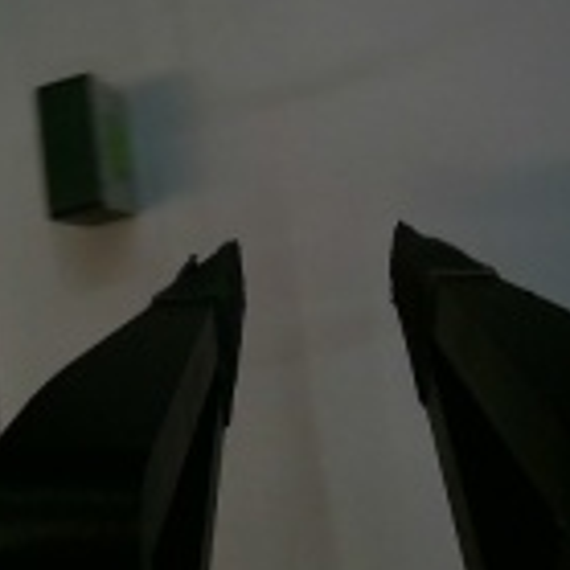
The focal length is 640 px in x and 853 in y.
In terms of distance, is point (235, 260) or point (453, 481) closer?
point (453, 481)

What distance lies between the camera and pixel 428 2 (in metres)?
0.239

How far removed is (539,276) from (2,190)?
21.4 centimetres

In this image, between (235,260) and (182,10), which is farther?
(182,10)

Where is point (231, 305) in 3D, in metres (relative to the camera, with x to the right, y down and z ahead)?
(-0.011, 0.003, 0.134)

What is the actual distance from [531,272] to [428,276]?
134mm

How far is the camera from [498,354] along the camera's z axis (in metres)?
0.092

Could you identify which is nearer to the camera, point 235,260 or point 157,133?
point 235,260

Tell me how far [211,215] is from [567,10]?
0.484 feet

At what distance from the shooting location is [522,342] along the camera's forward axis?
0.093 meters

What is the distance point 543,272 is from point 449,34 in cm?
7.5

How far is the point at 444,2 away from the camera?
238 mm

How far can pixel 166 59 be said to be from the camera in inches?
9.95

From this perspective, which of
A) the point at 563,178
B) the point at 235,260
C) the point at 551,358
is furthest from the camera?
the point at 563,178

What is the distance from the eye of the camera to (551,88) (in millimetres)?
234

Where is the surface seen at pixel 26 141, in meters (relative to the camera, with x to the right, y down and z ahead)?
(-0.107, -0.044, 0.261)

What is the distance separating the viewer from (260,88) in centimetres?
24.8

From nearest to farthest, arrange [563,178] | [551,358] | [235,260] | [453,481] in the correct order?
[551,358] → [453,481] → [235,260] → [563,178]

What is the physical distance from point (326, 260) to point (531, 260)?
0.248ft

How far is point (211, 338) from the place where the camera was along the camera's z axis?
11.4cm

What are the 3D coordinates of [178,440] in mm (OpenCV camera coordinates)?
(-15, 16, 90)

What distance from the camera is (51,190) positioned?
22.7 cm

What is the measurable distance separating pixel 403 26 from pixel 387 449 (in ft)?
0.393
